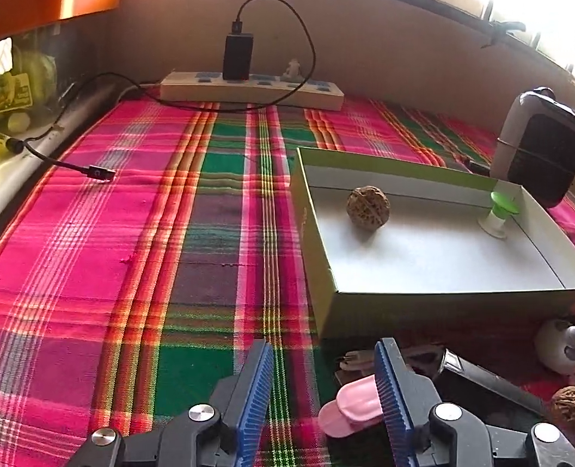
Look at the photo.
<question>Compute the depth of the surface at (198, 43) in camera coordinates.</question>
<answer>~473 mm</answer>
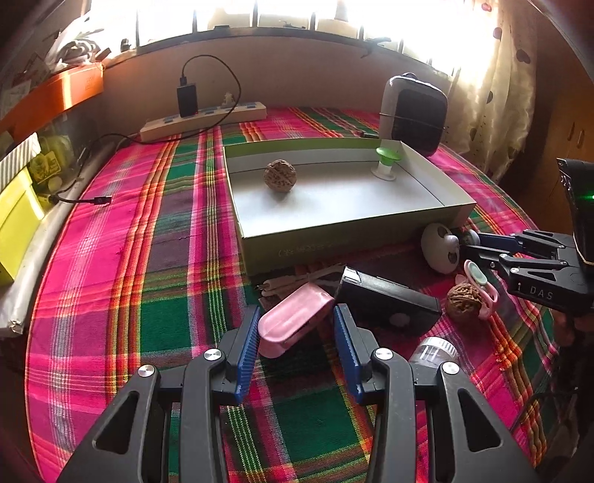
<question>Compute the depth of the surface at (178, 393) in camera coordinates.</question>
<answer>~62 mm</answer>
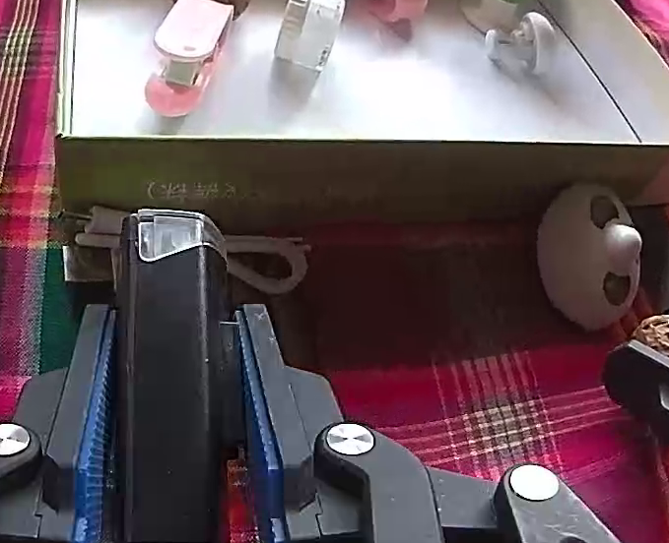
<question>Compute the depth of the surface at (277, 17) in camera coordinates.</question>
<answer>~222 mm</answer>
